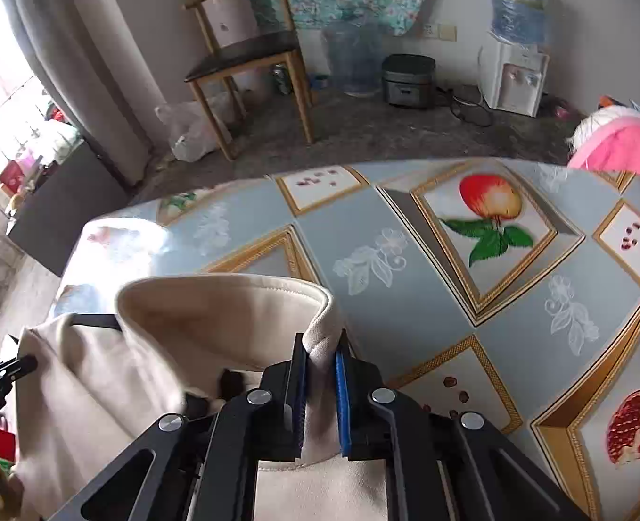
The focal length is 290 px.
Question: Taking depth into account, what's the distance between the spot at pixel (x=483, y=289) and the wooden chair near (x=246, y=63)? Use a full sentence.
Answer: The vector from the spot at pixel (x=483, y=289) to the wooden chair near (x=246, y=63) has a length of 996 mm.

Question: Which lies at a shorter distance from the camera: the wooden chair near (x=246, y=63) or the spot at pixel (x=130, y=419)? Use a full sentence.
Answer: Of the two, the wooden chair near (x=246, y=63) and the spot at pixel (x=130, y=419), the one nearest the camera is the spot at pixel (x=130, y=419).

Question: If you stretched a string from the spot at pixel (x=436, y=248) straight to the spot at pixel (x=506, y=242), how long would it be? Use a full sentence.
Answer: The real-world distance between the spot at pixel (x=436, y=248) and the spot at pixel (x=506, y=242) is approximately 58 mm.

